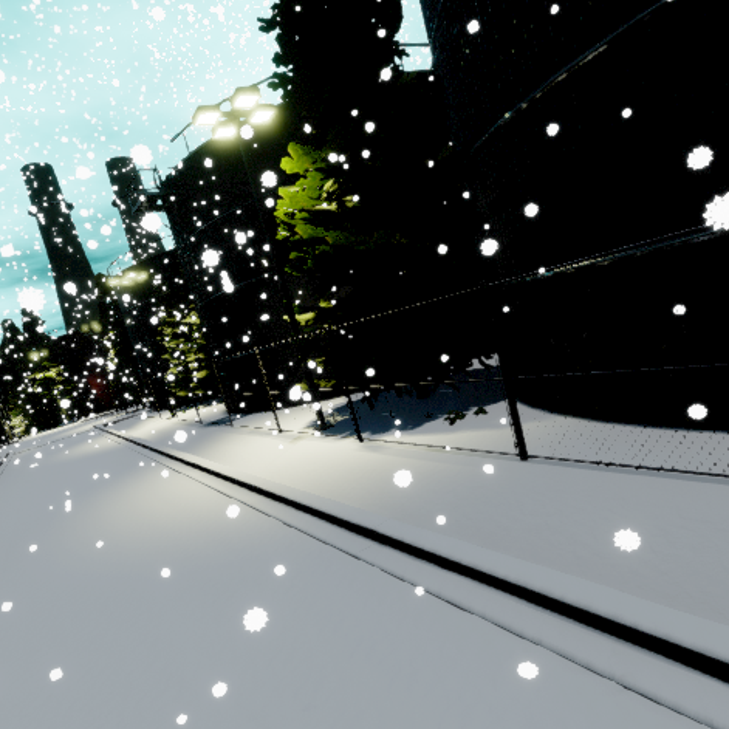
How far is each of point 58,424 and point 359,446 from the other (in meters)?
67.9

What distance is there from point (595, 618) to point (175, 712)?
13.3 ft

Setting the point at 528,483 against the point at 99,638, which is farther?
the point at 528,483

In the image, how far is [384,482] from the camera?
31.8ft

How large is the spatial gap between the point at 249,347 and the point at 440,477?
53.1 feet

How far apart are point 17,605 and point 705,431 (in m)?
11.9

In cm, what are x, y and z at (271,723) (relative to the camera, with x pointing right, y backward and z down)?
(-83, -408, 321)

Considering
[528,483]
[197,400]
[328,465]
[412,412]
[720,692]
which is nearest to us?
[720,692]

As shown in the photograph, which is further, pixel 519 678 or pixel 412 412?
pixel 412 412

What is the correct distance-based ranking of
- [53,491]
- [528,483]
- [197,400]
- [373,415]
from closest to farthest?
[528,483] → [373,415] → [53,491] → [197,400]

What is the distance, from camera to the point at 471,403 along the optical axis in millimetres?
14248

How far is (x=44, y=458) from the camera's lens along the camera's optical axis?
1196 inches

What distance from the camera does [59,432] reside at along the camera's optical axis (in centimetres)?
5311

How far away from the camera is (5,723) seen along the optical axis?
15.9ft

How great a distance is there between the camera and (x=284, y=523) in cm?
882

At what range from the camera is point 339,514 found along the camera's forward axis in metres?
7.83

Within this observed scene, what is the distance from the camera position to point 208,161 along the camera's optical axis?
847 centimetres

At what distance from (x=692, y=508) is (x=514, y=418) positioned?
10.2 feet

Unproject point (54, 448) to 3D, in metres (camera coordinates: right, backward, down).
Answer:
(-24.09, -35.90, 6.59)

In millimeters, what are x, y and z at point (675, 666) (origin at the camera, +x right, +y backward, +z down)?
(2341, -3813, 2309)

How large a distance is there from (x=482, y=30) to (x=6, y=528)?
17796mm

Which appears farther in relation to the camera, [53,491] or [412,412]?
[53,491]

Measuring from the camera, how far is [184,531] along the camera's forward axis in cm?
970
